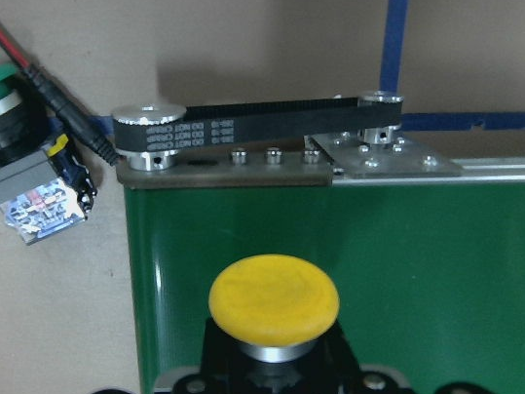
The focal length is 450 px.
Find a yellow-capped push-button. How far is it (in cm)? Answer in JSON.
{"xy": [270, 300], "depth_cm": 13.8}
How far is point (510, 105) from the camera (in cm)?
24.6
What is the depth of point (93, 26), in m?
0.21
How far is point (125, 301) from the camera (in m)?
0.27
